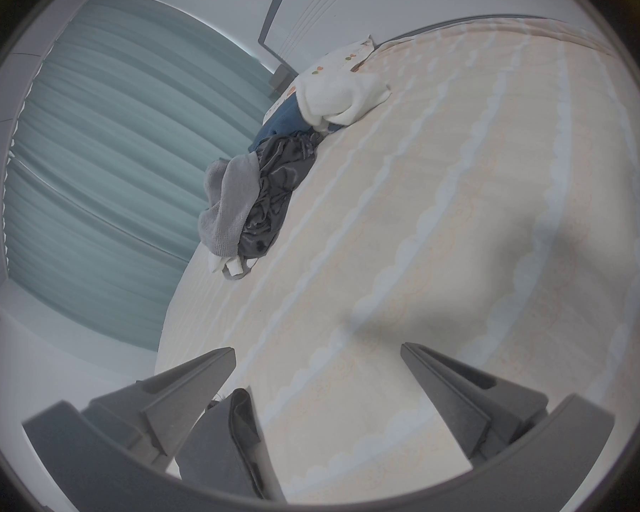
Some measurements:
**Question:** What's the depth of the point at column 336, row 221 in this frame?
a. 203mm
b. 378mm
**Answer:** a. 203mm

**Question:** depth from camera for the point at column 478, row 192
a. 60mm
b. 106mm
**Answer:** b. 106mm

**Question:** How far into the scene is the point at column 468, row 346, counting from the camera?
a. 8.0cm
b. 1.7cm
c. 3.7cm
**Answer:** a. 8.0cm

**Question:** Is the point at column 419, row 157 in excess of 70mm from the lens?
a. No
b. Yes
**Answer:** b. Yes

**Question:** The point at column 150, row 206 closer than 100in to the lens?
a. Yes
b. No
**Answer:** a. Yes

